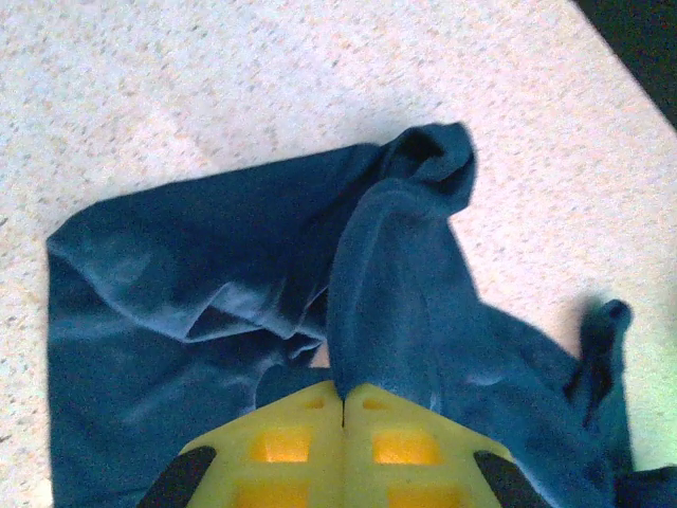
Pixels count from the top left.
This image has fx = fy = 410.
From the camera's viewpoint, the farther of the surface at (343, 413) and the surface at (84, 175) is the surface at (84, 175).
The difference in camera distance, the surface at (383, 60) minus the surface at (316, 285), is 0.06 m.
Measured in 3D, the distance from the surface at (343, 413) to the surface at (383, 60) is 0.31 m.
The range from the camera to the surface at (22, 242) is 0.23 m.
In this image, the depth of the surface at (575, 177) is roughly 0.40 m.
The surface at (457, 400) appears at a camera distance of 0.31 m.
